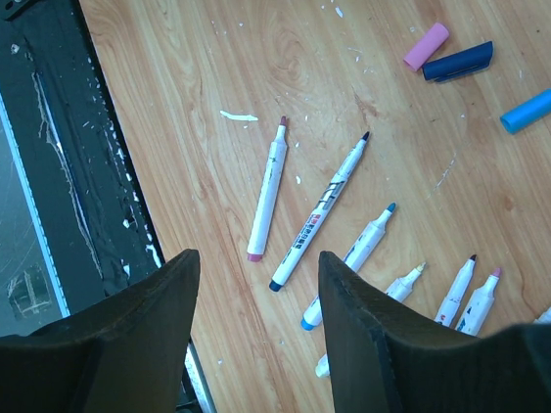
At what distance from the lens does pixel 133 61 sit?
34.1cm

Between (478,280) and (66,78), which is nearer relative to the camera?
(478,280)

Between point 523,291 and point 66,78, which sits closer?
point 523,291

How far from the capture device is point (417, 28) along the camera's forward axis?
259mm

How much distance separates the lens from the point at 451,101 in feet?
0.829

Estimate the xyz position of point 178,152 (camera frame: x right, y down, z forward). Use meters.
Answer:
(-0.083, -0.046, 0.325)

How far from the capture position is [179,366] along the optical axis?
4.69 inches

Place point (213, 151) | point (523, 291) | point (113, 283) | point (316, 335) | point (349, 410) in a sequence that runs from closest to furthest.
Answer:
1. point (349, 410)
2. point (523, 291)
3. point (316, 335)
4. point (213, 151)
5. point (113, 283)

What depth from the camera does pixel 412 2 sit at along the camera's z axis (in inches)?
10.25

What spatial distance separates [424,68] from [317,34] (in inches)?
3.26

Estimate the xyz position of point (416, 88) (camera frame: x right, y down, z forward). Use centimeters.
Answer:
(9.6, -8.0, 26.0)

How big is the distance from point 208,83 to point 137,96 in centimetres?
7.3

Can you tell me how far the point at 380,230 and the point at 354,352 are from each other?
18.4 centimetres

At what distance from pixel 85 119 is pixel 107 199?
0.080m

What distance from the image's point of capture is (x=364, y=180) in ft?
0.893

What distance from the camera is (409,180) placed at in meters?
0.262

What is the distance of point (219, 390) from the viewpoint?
31.5 cm

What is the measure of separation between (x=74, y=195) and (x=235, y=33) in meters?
0.213

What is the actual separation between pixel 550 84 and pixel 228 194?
230mm

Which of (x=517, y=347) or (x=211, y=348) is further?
(x=211, y=348)

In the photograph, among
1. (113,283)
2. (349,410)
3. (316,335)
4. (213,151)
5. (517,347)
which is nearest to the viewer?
(517,347)

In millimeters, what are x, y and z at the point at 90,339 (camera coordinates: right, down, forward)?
(-32, 23, 66)

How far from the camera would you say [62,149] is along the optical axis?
0.368 meters
